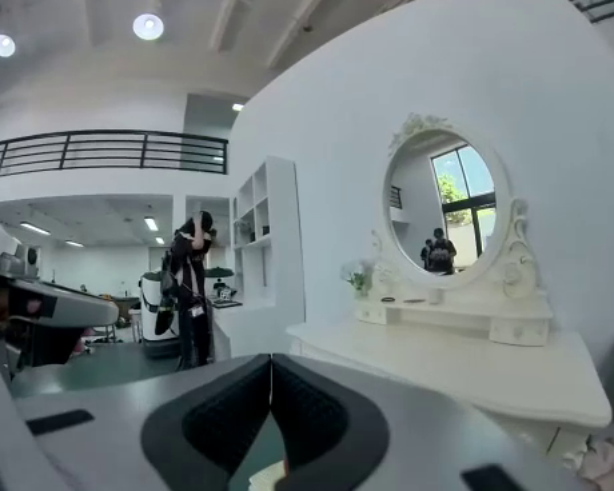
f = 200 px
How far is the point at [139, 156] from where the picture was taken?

9 feet.

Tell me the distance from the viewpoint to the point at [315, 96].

4 feet.

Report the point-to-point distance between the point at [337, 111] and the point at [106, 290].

23 feet.

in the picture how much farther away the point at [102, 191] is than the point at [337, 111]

3 feet.

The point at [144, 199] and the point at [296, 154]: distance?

10 feet.

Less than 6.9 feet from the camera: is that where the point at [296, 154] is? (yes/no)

Yes.

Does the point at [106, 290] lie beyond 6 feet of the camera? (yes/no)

Yes.

